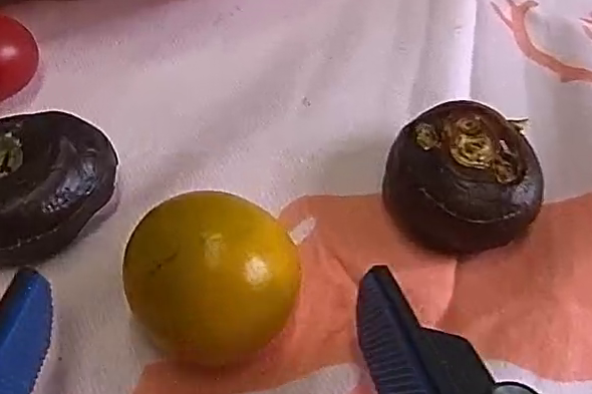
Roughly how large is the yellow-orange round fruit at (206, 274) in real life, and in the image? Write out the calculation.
True size ≈ 3.7 cm
Edge pixels: (146, 214), (272, 339)
Size in pixels = √((272 − 146)² + (339 − 214)²) = 177 px
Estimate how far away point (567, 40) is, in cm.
19.5
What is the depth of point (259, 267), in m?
0.119
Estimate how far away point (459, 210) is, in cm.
13.8
